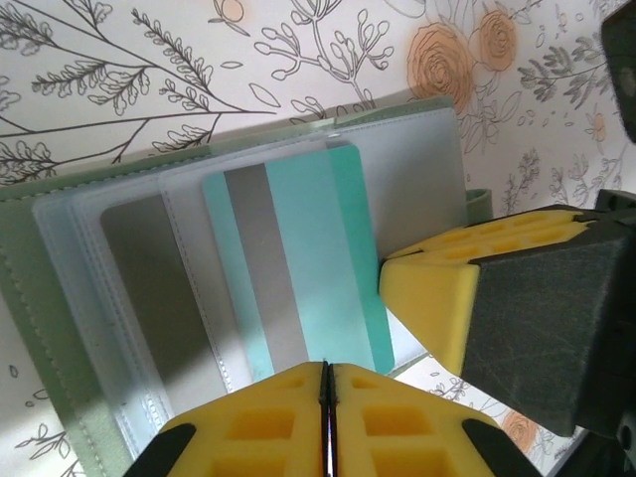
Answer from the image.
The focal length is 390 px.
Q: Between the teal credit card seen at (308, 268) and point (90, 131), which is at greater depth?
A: teal credit card seen at (308, 268)
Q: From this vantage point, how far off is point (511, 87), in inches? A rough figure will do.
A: 7
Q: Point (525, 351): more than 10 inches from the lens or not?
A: nope
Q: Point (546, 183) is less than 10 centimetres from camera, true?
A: nope
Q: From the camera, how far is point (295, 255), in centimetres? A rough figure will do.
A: 12
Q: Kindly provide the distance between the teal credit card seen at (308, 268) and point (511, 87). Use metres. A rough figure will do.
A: 0.14
